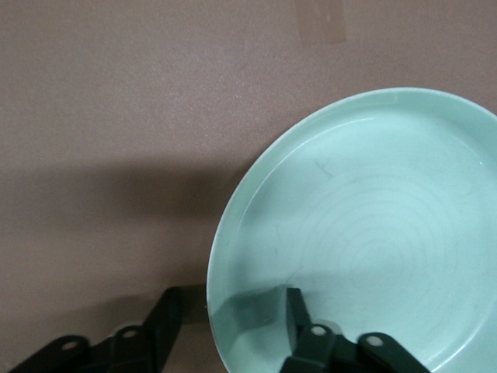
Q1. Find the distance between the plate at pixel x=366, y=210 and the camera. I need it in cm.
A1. About 15.3 cm.

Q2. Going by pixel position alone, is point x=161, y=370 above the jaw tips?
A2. No.

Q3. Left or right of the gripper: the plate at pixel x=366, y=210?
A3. I'm going with right.

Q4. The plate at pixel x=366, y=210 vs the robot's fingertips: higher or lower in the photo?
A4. The plate at pixel x=366, y=210 is higher in the photo.

